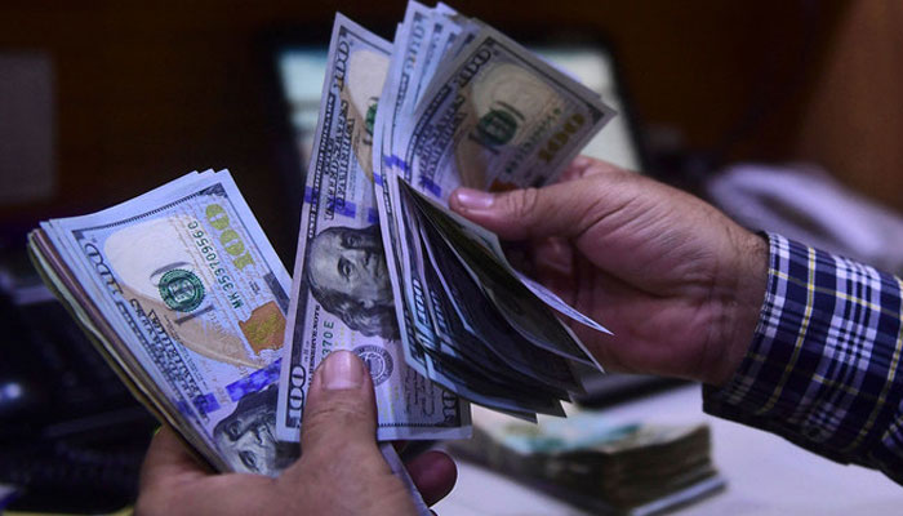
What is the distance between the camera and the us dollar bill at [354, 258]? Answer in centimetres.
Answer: 44.8 centimetres
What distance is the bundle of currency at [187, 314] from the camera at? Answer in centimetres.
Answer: 43.2 centimetres
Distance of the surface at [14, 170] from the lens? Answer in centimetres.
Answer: 61.6 centimetres
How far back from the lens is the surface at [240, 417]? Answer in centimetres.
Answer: 41.9 centimetres
